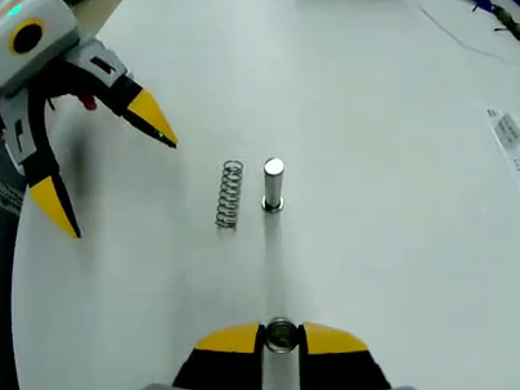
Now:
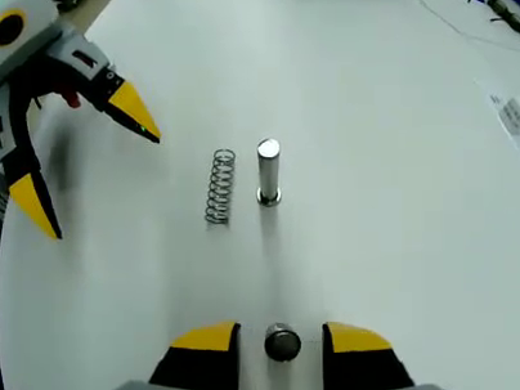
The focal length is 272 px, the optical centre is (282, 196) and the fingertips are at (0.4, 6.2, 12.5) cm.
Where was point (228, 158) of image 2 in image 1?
[236, 169]
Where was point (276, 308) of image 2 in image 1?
[278, 309]
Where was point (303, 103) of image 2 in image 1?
[305, 115]
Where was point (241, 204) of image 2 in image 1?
[247, 211]
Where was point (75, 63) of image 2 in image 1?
[93, 70]
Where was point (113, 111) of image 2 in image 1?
[132, 117]
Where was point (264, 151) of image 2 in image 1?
[269, 169]
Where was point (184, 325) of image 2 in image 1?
[199, 325]
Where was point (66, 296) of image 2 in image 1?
[83, 294]
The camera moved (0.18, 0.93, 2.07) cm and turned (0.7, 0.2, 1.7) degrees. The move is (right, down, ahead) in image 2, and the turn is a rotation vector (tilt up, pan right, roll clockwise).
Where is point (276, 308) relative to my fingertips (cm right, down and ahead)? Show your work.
In image 1: (278, 309)
Lens distortion: small
With the camera's turn undone = (278, 309) rotated by (-0.7, -0.2, -1.7) degrees = (280, 313)
Parallax in y = 313 - 308 = 5 px, too small to triangulate
Depth by eye: about 15.7 cm
Right of the camera: about -0.4 cm
Down from the camera: about 6.9 cm
Offset = (right, down, depth) - fingertips = (-0.4, 6.9, 15.7) - (0.4, 6.2, 12.5) = (-0.8, 0.7, 3.2) cm
Is that point where the fingertips would close? no
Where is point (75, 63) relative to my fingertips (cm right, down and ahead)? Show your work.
In image 1: (93, 70)
Lens distortion: too large to triangulate
Depth by eye: about 13.2 cm
Right of the camera: about -14.6 cm
Down from the camera: about -9.4 cm
Offset = (right, down, depth) - fingertips = (-14.6, -9.4, 13.2) - (0.4, 6.2, 12.5) = (-15.0, -15.6, 0.7) cm
Is that point where the fingertips would close? no
